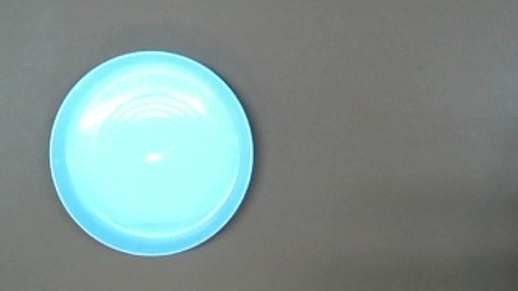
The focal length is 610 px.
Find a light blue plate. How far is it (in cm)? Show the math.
Position in the image: (150, 150)
Endpoints: (80, 81), (223, 224)
Size in pixels = sqrt((223 - 80)^2 + (224 - 81)^2) = 202 px
True size: about 18.4 cm
Distance = focal length * true size / size in pixels = 610 * 18.4 / 202 = 55.6 cm
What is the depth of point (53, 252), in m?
0.567
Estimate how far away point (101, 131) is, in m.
0.559
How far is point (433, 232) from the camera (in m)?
0.561
